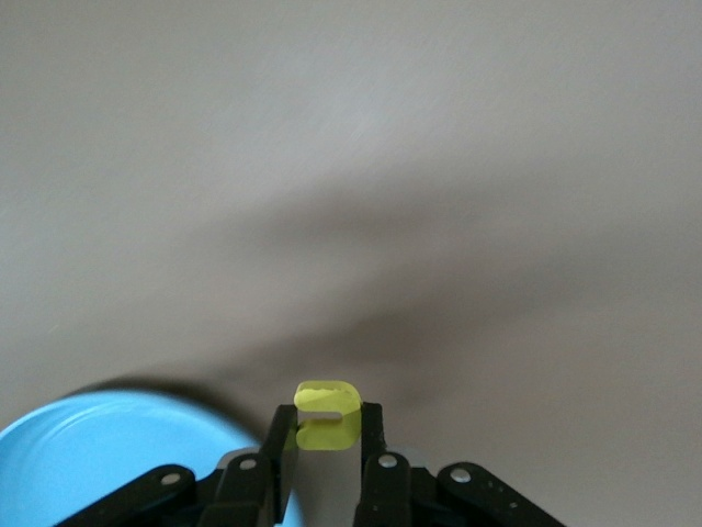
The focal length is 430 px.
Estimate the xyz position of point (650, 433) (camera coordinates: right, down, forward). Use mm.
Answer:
(184, 102, 261)

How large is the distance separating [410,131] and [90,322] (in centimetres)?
20.9

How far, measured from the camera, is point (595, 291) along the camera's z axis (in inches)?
9.46

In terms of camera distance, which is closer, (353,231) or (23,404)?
(353,231)

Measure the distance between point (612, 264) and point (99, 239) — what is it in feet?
0.937

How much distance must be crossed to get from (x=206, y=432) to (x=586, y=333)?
22.9 centimetres

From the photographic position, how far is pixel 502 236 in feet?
0.764

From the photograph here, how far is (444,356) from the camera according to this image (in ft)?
0.816

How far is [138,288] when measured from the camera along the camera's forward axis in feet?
0.782

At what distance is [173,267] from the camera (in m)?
0.236

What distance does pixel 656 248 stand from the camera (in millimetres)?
235

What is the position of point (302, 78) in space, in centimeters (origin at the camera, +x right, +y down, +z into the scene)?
(-2.6, -9.6, 21.4)

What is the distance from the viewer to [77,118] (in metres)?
0.218

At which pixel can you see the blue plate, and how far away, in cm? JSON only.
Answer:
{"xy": [100, 461], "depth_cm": 25.6}

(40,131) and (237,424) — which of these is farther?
(237,424)

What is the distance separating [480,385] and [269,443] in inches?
6.30

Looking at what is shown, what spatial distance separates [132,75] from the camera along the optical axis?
8.39 inches
